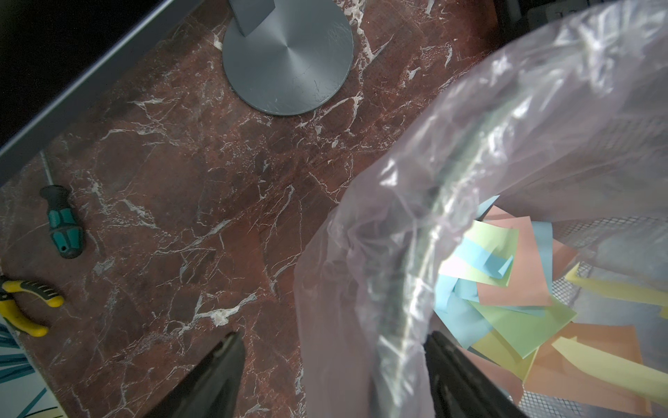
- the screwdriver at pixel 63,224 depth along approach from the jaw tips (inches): 8.2
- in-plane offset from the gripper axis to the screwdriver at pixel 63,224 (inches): left 14.3, down 2.8
